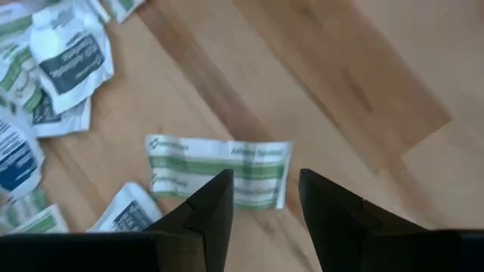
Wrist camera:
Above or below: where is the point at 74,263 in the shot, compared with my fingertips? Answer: The point at 74,263 appears below the fingertips in the shot.
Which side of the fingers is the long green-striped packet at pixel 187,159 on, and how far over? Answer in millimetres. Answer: Close to 43 millimetres left.
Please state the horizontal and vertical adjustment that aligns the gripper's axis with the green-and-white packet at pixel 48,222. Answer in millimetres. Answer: Move the gripper 135 millimetres left and 49 millimetres down.
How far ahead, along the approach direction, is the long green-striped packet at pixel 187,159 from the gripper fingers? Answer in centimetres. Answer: 3 centimetres ahead.
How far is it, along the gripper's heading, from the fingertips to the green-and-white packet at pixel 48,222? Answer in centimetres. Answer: Still 3 centimetres.
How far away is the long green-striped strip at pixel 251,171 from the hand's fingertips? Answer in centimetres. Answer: 2 centimetres, roughly.
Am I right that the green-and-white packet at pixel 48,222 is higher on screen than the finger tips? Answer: No.
